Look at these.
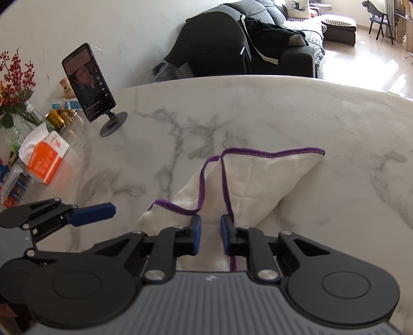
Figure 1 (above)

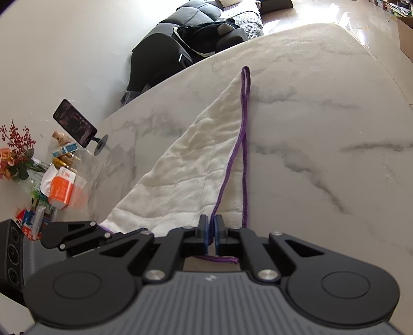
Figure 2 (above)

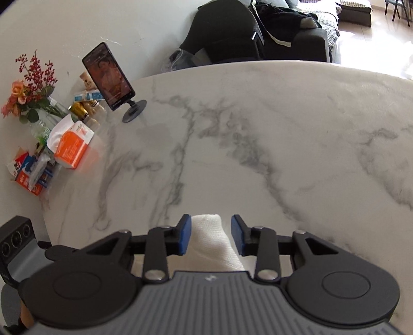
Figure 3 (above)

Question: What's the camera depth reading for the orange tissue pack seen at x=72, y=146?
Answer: Roughly 17.6 inches.

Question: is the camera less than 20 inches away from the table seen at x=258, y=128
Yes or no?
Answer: Yes.

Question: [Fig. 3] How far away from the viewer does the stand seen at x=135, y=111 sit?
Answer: Roughly 17.8 inches.

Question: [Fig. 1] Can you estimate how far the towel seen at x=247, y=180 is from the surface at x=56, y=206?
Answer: Roughly 7.8 inches.

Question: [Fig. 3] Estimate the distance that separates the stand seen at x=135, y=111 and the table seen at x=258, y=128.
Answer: Roughly 13.4 inches.

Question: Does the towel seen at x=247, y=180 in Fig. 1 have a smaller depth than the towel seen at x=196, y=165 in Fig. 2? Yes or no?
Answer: Yes.

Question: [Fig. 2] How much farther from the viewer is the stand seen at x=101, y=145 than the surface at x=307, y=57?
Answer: Roughly 12.1 inches.

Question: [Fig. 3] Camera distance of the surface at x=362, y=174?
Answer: Roughly 6.4 inches.

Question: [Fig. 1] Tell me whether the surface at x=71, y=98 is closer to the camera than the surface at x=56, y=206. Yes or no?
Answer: No.

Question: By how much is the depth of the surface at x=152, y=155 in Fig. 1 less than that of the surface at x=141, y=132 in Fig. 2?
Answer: 5.4 inches.

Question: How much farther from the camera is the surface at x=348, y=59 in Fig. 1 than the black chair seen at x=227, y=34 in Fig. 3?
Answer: 29.1 inches.

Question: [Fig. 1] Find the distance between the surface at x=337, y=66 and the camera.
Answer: Roughly 61.0 inches.

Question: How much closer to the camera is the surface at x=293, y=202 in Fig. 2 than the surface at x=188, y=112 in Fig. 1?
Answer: 6.1 inches.

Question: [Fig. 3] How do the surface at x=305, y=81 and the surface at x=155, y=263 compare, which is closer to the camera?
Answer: The surface at x=155, y=263.

